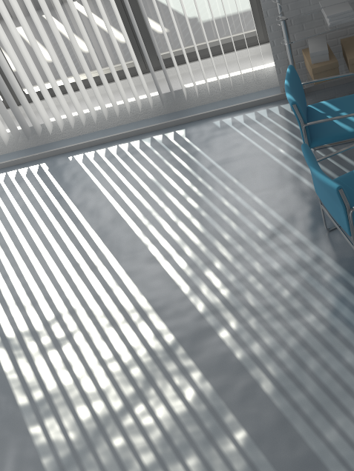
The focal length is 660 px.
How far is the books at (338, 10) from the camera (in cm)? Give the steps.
Edges: (321, 11), (353, 10)
Physical size ≈ 22.9 cm
Apparent size = √((353 − 321)² + (11 − 10)²) = 32 px
Distance from the camera = focal length × physical size / apparent size = 660 × 22.9 / 32 = 472.3 cm
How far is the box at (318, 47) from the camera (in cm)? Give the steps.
Edges: (316, 35), (321, 62)
Physical size ≈ 20.4 cm
Apparent size = √((321 − 316)² + (62 − 35)²) = 27 px
Distance from the camera = focal length × physical size / apparent size = 660 × 20.4 / 27 = 498.7 cm
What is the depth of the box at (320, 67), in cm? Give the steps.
Edges: (305, 66), (337, 60)
Physical size ≈ 25.1 cm
Apparent size = √((337 − 305)² + (66 − 60)²) = 33 px
Distance from the camera = focal length × physical size / apparent size = 660 × 25.1 / 33 = 502.0 cm
